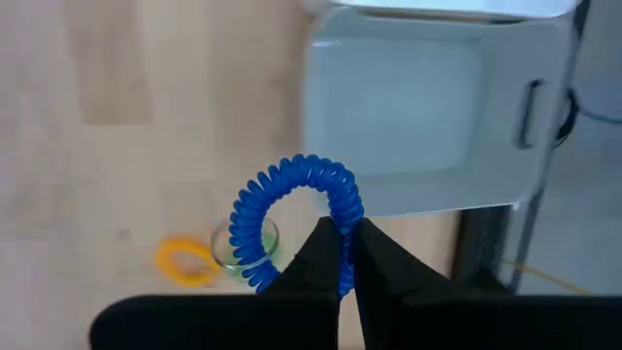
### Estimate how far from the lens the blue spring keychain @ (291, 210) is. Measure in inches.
Approx. 11.9 inches.

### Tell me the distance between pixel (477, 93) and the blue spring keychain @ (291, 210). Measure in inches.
Approx. 8.2 inches.

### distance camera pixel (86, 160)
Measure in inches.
Approx. 9.6 inches.

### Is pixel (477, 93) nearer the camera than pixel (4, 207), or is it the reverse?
Pixel (4, 207).

